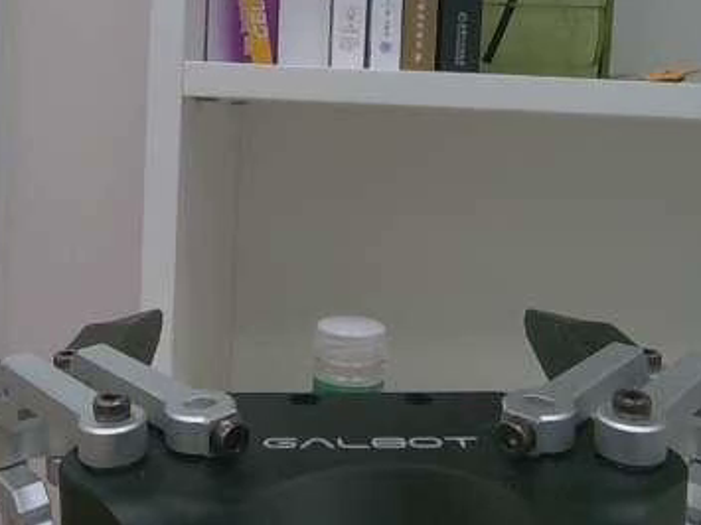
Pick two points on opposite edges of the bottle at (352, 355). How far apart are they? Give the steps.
True span ≈ 3.9 cm
Edge pixels: (314, 355), (386, 355)
Span in the image = 386 - 314 = 72 px
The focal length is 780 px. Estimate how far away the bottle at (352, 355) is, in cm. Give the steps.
Distance = focal length × true span / span in the image = 780 × 3.9 / 72 = 42.2 cm
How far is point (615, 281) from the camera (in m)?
0.633
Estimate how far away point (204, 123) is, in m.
0.473
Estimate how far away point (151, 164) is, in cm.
40.5
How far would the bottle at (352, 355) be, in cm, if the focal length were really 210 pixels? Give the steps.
Distance = focal length × true span / span in the image = 210 × 3.9 / 72 = 11.4 cm
